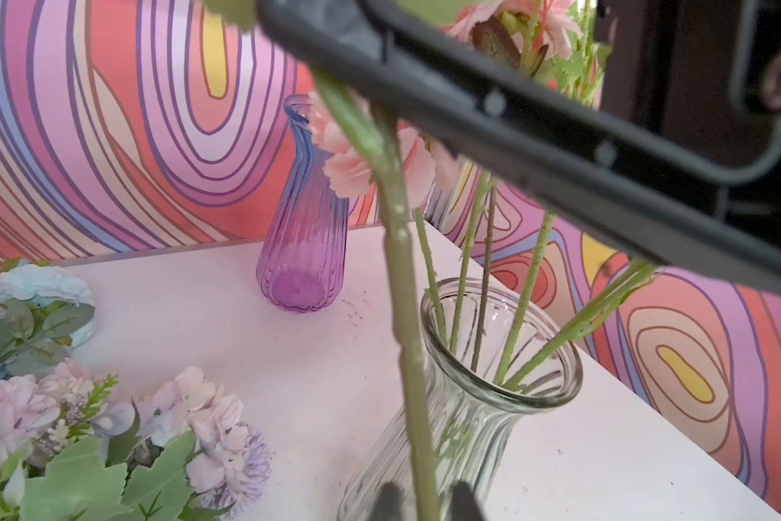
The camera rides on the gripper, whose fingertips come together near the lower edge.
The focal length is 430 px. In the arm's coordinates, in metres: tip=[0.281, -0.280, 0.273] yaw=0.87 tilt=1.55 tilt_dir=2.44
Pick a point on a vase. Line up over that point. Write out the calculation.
Vase: at (474, 411)
Spot straight below the gripper: (422, 513)
Offset right in the image: about 0.052 m
Offset up in the image: about 0.107 m
Image right, in the arm's axes = (cos(yaw), sin(yaw)) = (cos(0.87), sin(0.87)) = (0.645, 0.764)
Image up, in the arm's axes = (-sin(yaw), cos(yaw)) = (-0.764, 0.645)
Move = offset right * image right + offset up * image up = 0.052 * (0.645, 0.764) + 0.107 * (-0.764, 0.645) = (-0.048, 0.109) m
Target = tip + move = (0.281, -0.280) + (-0.048, 0.109) = (0.233, -0.171) m
Distance to move = sqrt((-0.048)^2 + 0.109^2) = 0.119 m
Lined up already (within 0.02 m)? 0.119 >= 0.02, so no
